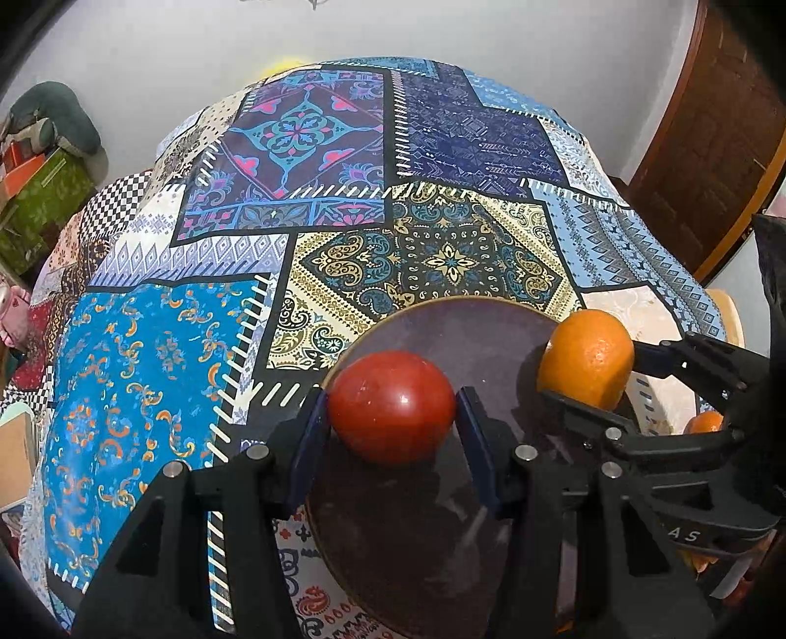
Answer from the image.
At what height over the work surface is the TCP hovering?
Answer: ~2.8 cm
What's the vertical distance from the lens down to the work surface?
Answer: ~15.7 cm
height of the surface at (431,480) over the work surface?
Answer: ~1.8 cm
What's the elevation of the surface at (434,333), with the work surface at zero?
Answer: ~1.7 cm
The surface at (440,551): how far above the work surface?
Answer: ~2.0 cm
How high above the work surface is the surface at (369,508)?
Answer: ~2.5 cm
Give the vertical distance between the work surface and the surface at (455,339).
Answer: ~1.6 cm
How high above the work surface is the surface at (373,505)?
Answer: ~2.4 cm
